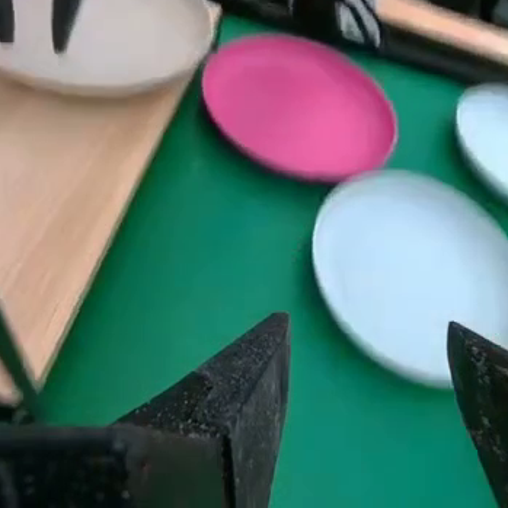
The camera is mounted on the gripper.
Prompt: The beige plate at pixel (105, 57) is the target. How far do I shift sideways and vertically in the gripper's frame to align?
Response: It's 18.1 cm to the left and 6.9 cm up in the gripper's frame.

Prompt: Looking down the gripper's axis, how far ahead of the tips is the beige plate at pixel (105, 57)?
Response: Roughly 30.7 cm.

